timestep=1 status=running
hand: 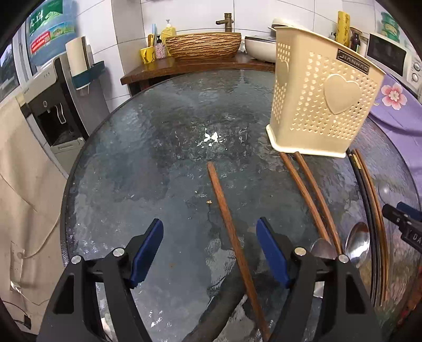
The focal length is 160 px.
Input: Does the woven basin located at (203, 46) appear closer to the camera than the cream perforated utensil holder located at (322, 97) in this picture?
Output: No
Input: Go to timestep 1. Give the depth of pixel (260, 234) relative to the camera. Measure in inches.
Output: About 3.9 in
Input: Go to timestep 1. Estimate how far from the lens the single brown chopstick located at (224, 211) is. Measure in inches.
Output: About 5.9 in
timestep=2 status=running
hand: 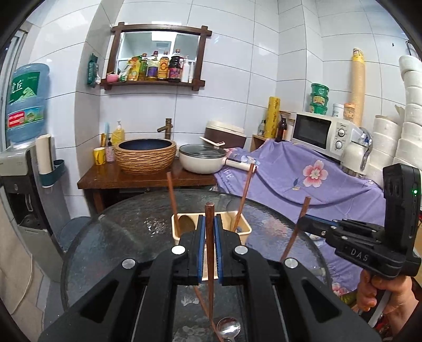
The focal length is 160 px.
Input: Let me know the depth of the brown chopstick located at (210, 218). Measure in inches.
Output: About 4.6 in
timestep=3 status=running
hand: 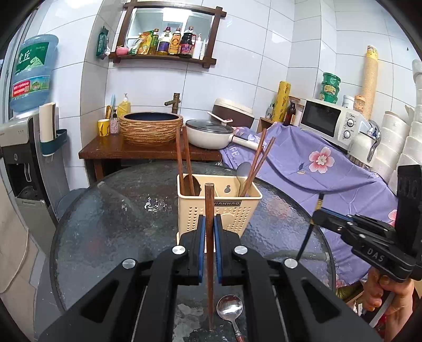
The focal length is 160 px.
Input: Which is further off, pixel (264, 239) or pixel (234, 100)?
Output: Pixel (234, 100)
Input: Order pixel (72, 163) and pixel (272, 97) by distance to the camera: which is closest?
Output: Pixel (72, 163)
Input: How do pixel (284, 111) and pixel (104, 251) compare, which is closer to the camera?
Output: Pixel (104, 251)
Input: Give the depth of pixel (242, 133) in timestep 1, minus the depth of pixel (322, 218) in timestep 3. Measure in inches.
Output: 3.2 in
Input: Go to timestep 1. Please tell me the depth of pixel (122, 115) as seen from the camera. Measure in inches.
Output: About 11.6 in
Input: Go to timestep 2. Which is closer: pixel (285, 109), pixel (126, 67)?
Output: Pixel (126, 67)
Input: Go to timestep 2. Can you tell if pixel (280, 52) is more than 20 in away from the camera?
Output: Yes
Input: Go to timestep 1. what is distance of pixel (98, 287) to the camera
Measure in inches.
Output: About 4.0 in
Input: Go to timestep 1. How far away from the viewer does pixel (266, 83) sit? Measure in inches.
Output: About 15.0 in
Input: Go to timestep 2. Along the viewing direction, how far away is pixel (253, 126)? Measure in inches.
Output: About 54.3 in
